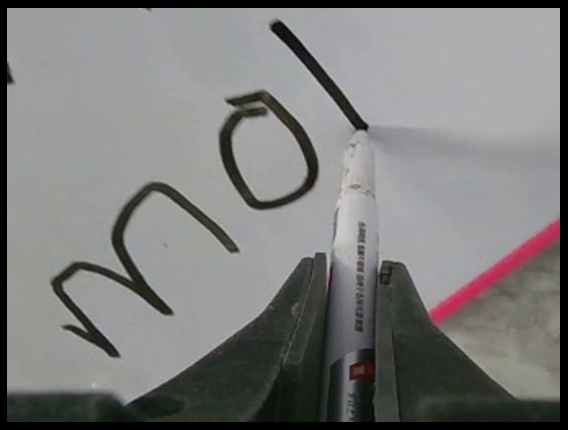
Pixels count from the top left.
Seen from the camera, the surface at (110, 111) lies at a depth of 0.182 meters.
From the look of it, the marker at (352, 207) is 0.157 meters from the camera.
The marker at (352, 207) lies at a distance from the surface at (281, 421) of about 0.080 meters.
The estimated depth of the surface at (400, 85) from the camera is 0.180 meters.
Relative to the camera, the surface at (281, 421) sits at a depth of 0.083 meters.
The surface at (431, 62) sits 0.177 meters from the camera.
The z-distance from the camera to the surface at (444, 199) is 0.202 meters.
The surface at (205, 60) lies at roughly 0.175 meters from the camera.
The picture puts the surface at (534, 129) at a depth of 0.190 meters.
